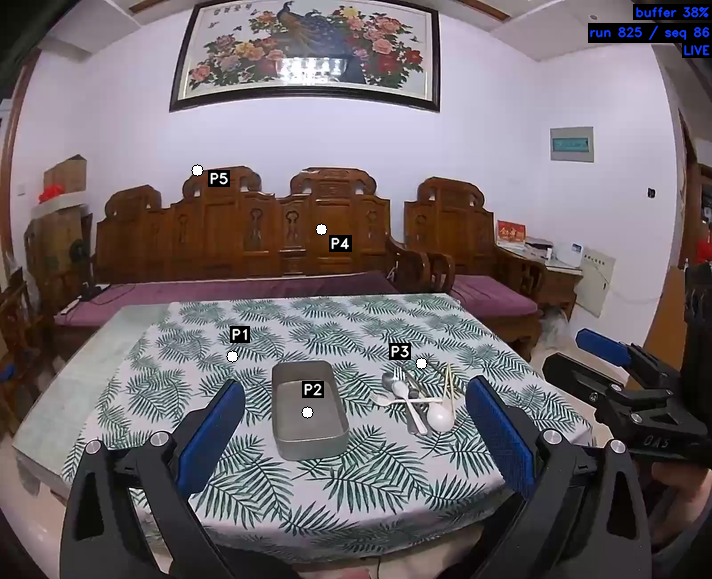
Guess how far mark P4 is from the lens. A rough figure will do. approx. 159 cm
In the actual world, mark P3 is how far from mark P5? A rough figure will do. approx. 168 cm
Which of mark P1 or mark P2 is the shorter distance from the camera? mark P2
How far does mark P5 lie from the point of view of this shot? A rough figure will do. approx. 137 cm
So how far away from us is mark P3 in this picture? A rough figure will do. approx. 66 cm
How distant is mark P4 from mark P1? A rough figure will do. approx. 113 cm
